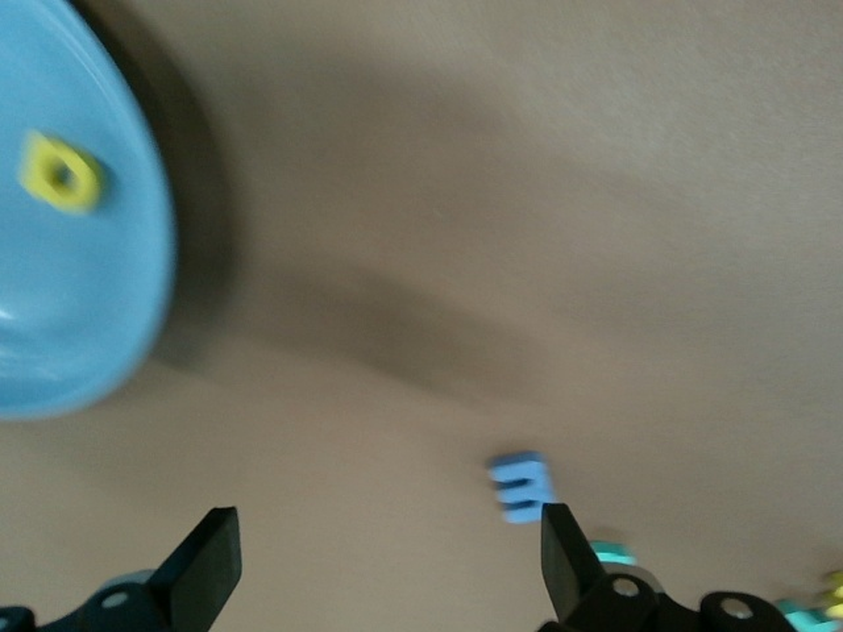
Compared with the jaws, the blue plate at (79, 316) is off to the left.
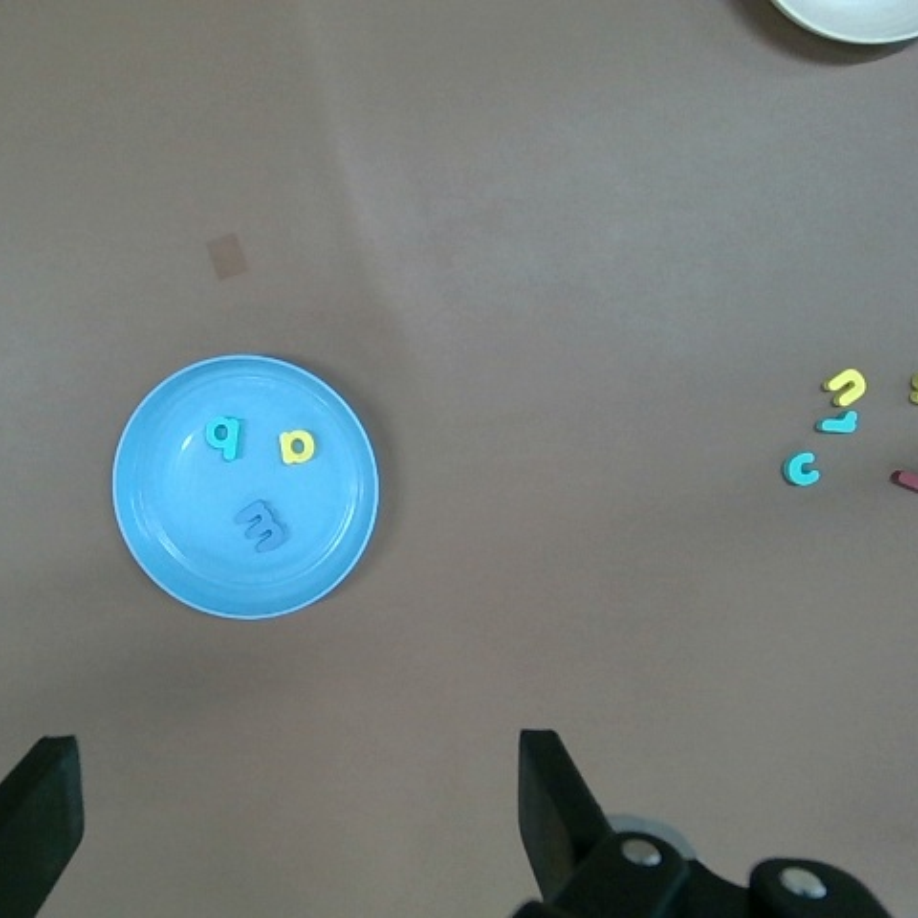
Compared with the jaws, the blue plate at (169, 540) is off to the left.
